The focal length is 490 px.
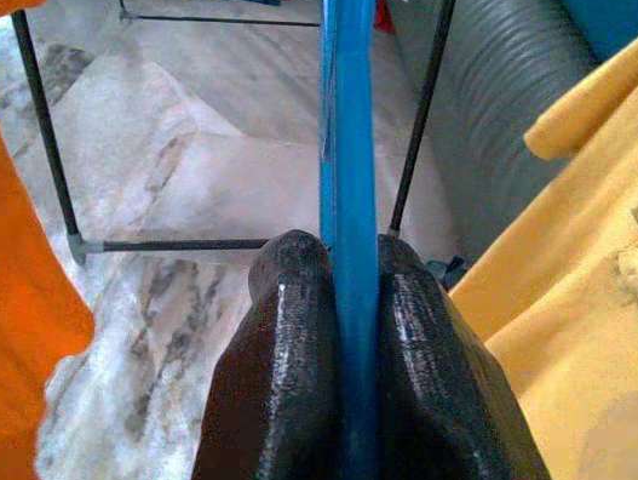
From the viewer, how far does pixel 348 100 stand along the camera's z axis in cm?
7.7

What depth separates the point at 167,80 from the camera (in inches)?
41.73

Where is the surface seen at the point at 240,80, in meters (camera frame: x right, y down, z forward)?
(-0.177, -0.355, 1.088)

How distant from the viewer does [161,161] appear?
955 mm

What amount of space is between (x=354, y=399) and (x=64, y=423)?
0.78 meters

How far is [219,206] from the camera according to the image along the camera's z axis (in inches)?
36.30

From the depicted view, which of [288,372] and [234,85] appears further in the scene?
[234,85]

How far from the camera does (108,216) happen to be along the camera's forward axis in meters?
0.88

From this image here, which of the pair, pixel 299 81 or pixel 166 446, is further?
pixel 299 81

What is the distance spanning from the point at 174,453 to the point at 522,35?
2.462 ft

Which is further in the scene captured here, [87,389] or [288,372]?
[87,389]

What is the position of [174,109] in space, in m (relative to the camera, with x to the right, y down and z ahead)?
(-0.305, -0.274, 1.022)

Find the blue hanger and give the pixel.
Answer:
(349, 126)

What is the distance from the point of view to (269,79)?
1.10 metres

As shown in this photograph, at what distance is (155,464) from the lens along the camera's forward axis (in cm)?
69.8

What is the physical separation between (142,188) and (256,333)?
0.92 m

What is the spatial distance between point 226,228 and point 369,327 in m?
0.85

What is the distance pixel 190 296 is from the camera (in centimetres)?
83.4
